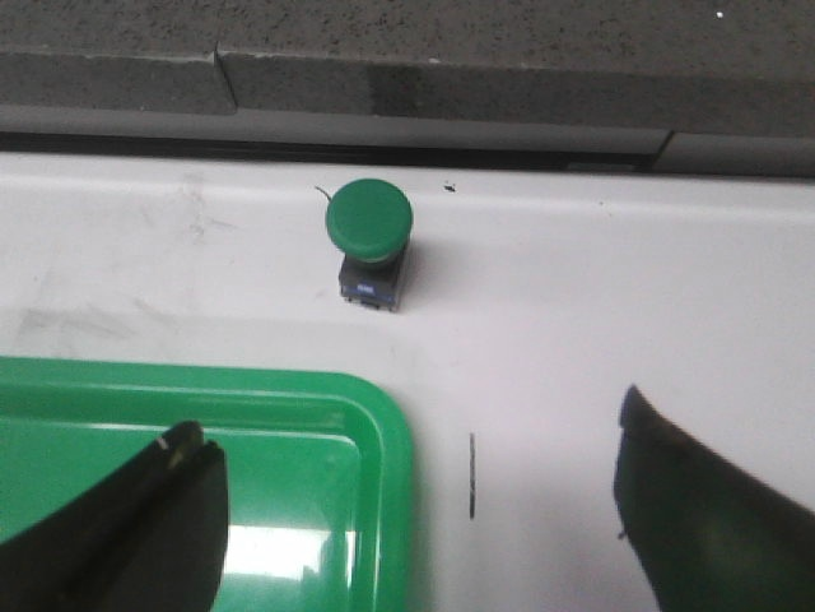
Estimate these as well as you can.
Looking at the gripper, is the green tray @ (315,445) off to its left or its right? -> Left
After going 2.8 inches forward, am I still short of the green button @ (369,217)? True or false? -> True
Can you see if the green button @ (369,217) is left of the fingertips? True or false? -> True
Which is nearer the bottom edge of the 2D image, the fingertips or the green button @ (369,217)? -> The fingertips
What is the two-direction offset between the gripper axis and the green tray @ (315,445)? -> Left by 1.8 inches; down by 4.1 inches
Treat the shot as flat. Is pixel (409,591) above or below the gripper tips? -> Below
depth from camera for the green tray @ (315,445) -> About 11.9 inches
